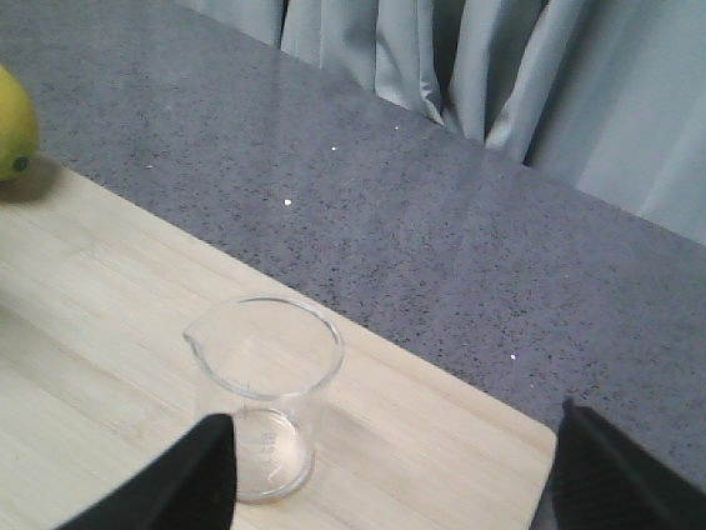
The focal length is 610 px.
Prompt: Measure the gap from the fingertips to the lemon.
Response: roughly 29.8 centimeters

